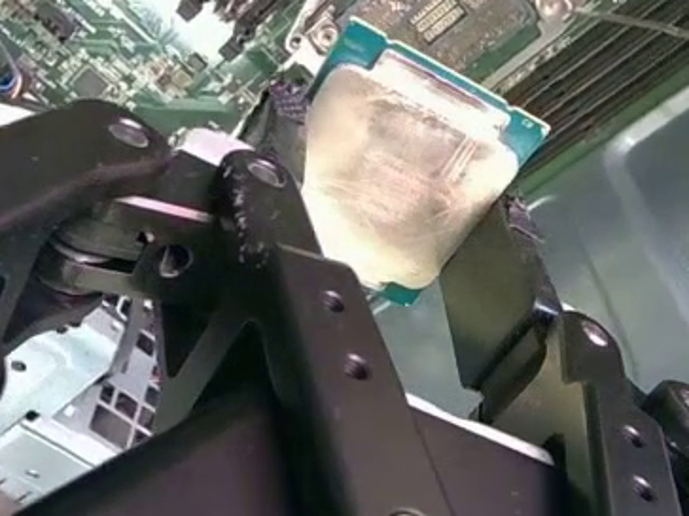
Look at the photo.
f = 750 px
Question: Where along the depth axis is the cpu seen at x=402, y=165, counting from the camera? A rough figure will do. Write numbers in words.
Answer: Six inches

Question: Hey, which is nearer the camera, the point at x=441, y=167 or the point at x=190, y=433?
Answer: The point at x=190, y=433

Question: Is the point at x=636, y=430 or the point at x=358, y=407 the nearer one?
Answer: The point at x=358, y=407

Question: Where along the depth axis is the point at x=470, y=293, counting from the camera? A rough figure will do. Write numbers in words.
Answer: Six inches

